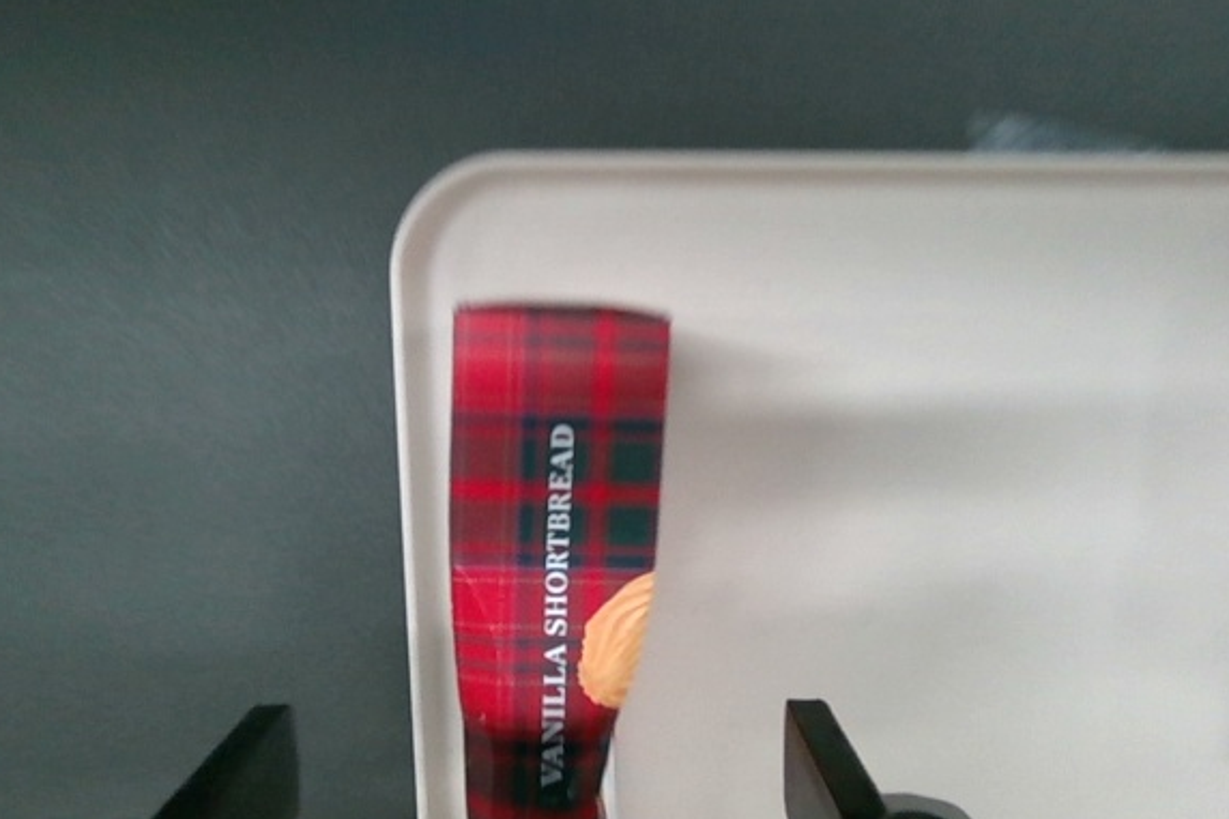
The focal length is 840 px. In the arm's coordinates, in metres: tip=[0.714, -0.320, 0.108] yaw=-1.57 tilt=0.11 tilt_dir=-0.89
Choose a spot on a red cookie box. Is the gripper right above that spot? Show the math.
Red cookie box: at (555, 579)
Going straight down, the gripper lands at: (535, 708)
Offset right in the image ~ 0.004 m
Offset up in the image ~ 0.028 m
Image right, in the arm's axes = (cos(yaw), sin(yaw)) = (cos(-1.57), sin(-1.57)) = (0.001, -1.000)
Image up, in the arm's axes = (-sin(yaw), cos(yaw)) = (1.000, 0.001)
Move = offset right * image right + offset up * image up = 0.004 * (0.001, -1.000) + 0.028 * (1.000, 0.001) = (0.028, -0.004) m
New position = tip + move = (0.714, -0.320) + (0.028, -0.004) = (0.742, -0.324) m
Distance to move = sqrt(0.028**2 + (-0.004)**2) = 0.028 m
Lined up (within 0.02 m)? 0.028 >= 0.02, so no
